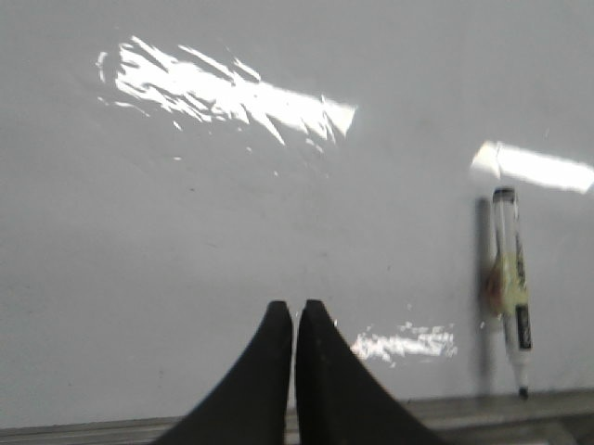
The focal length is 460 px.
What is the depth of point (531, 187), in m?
0.344
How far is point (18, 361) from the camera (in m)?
0.185
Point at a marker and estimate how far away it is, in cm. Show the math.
Pixel: (510, 257)
Endpoints: (504, 187), (522, 398)
Size in the image = sqrt((522 - 504)^2 + (398 - 187)^2) = 212 px
Real size: about 14.3 cm
Depth = focal length * real size / size in the image = 460 * 14.3 / 212 = 31.0 cm
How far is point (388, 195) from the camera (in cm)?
28.1
